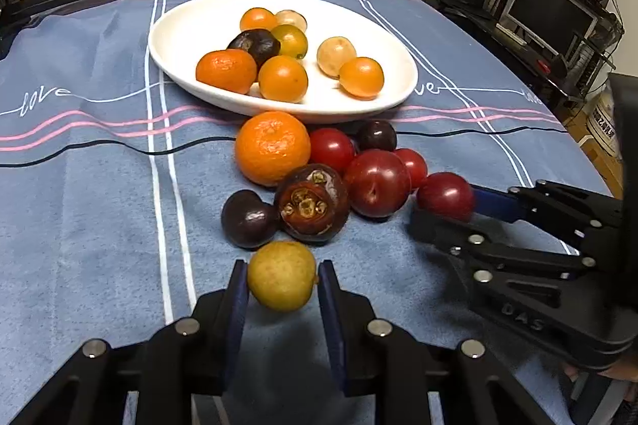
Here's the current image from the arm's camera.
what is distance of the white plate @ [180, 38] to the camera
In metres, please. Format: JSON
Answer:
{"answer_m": 0.272}
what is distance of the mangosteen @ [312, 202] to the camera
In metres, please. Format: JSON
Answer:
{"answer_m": 0.160}
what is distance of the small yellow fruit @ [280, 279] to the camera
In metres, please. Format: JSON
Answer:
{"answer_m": 0.104}
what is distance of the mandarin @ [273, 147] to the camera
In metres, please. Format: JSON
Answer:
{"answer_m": 0.174}
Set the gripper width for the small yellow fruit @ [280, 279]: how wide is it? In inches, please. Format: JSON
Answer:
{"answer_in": 1.0}
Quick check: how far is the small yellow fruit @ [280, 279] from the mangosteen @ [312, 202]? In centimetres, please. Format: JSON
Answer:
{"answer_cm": 6.3}
